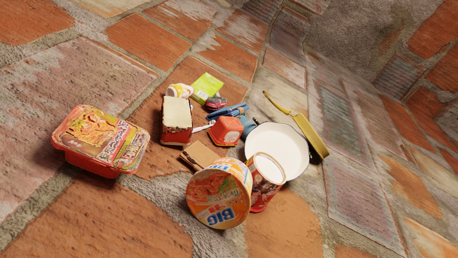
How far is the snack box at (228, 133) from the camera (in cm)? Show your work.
Endpoints: (208, 130), (243, 130)
Physical size ≈ 11.1 cm
Apparent size = 243 - 208 = 35 px
Focal length ≈ 330 px
Depth = focal length × physical size / apparent size = 330 × 11.1 / 35 = 104.7 cm
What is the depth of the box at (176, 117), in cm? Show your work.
Endpoints: (178, 97), (175, 145)
Physical size ≈ 13.8 cm
Apparent size = √((178 - 175)² + (145 - 97)²) = 48 px
Depth = focal length × physical size / apparent size = 330 × 13.8 / 48 = 94.9 cm
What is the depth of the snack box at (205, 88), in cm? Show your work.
Endpoints: (193, 99), (215, 78)
Physical size ≈ 11.5 cm
Apparent size = √((215 - 193)² + (99 - 78)²) = 30 px
Depth = focal length × physical size / apparent size = 330 × 11.5 / 30 = 126.5 cm
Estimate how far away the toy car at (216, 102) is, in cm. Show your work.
Endpoints: (205, 103), (226, 103)
Physical size ≈ 7.5 cm
Apparent size = 226 - 205 = 21 px
Depth = focal length × physical size / apparent size = 330 × 7.5 / 21 = 117.9 cm
